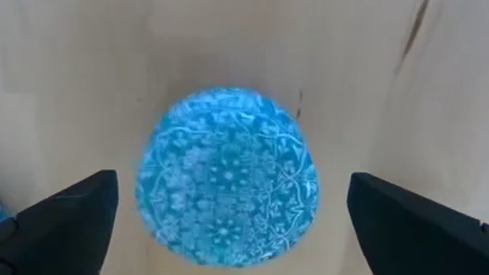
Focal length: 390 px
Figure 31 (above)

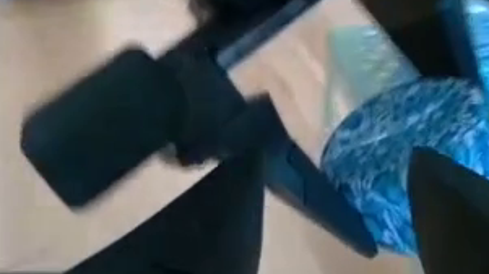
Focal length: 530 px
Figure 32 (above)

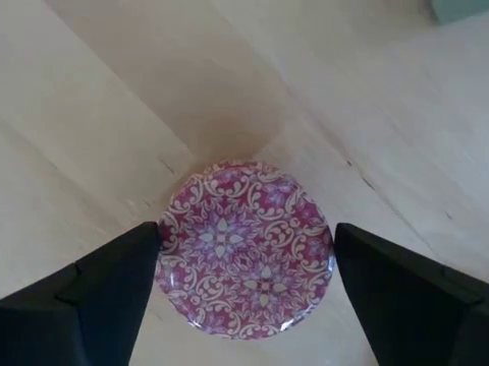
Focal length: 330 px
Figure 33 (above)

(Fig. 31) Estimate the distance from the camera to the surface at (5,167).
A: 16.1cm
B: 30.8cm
A
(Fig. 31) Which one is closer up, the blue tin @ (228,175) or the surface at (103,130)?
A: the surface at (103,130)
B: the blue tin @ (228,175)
B
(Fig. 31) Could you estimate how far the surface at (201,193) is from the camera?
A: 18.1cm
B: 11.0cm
B
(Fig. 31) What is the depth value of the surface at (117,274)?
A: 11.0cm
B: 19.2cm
B
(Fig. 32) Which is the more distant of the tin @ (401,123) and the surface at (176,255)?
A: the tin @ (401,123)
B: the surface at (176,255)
A
